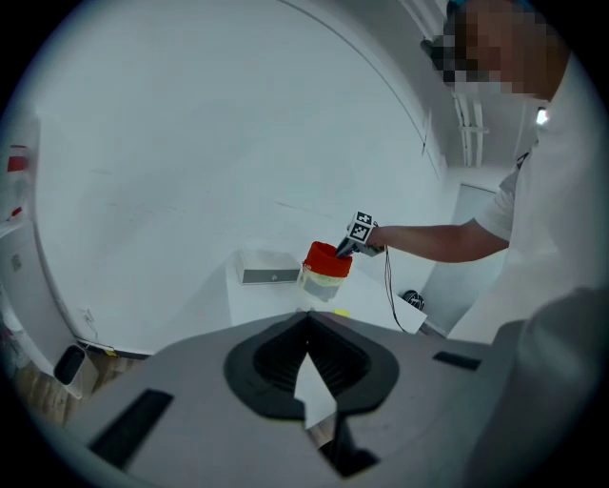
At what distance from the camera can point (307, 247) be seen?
2.414 feet

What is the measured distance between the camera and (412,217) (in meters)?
1.287

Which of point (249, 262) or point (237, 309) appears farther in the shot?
point (249, 262)

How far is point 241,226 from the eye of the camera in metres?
0.538

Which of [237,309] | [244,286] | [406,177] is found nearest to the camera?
[237,309]

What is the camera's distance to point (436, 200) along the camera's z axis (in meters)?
1.600

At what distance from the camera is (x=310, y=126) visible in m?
0.520

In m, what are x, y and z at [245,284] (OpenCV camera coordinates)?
(-0.215, 0.144, 0.480)

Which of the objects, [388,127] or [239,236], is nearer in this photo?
[239,236]

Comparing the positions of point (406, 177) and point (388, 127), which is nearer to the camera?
point (388, 127)

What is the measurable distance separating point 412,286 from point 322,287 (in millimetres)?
2209

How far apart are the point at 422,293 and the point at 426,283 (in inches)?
7.15

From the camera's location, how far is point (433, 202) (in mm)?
1550

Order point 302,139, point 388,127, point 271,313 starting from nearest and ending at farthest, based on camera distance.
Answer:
point 271,313 → point 302,139 → point 388,127

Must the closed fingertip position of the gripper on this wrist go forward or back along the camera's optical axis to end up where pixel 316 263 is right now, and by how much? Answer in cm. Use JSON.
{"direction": "forward", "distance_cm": 40.0}

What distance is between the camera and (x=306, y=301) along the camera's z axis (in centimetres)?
50.9

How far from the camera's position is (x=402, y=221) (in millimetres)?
1193

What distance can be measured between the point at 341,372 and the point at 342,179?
0.771 m

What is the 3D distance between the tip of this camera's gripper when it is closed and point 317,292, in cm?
43.0

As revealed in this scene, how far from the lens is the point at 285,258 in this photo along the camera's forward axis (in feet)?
2.052

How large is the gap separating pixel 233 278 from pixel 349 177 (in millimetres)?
734

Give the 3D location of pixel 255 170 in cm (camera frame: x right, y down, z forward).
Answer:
(-18.6, -27.7, 48.8)

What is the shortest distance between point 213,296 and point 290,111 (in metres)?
0.861

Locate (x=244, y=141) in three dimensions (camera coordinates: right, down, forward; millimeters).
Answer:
(-219, -367, 428)

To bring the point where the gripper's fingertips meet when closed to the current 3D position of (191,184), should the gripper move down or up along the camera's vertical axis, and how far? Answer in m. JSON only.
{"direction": "up", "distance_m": 0.257}

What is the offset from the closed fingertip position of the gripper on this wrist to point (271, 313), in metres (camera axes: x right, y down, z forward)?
(-0.109, 0.154, 0.292)

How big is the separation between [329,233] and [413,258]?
1.469 meters
